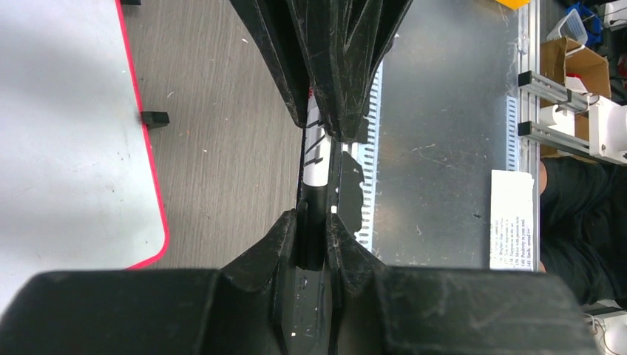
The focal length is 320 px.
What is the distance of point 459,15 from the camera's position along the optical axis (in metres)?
0.64

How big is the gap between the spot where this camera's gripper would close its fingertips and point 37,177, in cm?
21.6

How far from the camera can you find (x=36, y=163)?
9.10 inches

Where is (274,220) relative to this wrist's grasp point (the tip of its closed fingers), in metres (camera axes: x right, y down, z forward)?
(-0.049, 0.036, 0.280)

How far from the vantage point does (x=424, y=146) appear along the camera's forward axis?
563 millimetres

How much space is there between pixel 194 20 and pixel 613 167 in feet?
3.92

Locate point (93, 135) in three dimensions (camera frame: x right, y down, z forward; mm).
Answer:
(-194, -39, 279)

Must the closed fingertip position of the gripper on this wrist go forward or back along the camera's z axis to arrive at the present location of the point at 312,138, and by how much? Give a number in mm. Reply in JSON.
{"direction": "back", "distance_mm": 26}

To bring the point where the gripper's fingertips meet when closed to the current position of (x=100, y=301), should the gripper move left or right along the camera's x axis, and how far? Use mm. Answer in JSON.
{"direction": "left", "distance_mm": 19}

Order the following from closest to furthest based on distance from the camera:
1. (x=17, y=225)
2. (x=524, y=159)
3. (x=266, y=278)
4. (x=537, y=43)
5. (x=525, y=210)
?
(x=266, y=278)
(x=17, y=225)
(x=525, y=210)
(x=524, y=159)
(x=537, y=43)

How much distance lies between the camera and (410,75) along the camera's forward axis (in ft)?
1.84

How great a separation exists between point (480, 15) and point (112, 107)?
71.0cm

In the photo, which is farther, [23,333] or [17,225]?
[17,225]

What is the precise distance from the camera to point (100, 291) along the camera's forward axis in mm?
33

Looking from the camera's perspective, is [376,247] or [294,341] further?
[376,247]

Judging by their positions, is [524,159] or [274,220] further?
[524,159]

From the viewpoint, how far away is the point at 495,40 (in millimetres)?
686

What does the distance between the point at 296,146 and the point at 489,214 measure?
432mm

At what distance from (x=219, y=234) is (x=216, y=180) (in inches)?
2.60

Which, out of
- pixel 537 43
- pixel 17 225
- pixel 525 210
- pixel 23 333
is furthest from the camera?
pixel 537 43

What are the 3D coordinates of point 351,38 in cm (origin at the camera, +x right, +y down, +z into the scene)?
(1.2, -4.4, 9.9)

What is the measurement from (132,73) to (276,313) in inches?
13.87

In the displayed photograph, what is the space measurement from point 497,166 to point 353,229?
0.38 meters

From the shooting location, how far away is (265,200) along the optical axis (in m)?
0.42

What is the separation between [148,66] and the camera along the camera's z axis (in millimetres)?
370

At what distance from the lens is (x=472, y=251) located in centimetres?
60.0

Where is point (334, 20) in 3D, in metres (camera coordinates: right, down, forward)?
(0.006, -0.043, 0.085)
